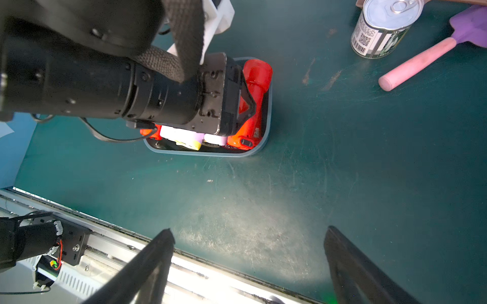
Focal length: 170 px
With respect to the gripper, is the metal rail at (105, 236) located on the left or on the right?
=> left
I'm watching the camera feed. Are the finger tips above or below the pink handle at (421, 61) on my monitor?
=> below
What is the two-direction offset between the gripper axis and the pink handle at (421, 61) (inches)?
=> right 10.8 inches, then up 3.0 inches
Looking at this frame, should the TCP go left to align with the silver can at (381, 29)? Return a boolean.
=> false
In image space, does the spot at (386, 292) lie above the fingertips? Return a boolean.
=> false
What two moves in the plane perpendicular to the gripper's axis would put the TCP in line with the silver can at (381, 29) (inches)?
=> right 8.1 inches, then up 4.7 inches
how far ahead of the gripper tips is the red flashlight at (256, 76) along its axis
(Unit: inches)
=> 8.0 inches
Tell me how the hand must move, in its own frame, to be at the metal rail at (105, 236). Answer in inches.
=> left 11.9 inches, then down 9.6 inches, then forward 7.2 inches
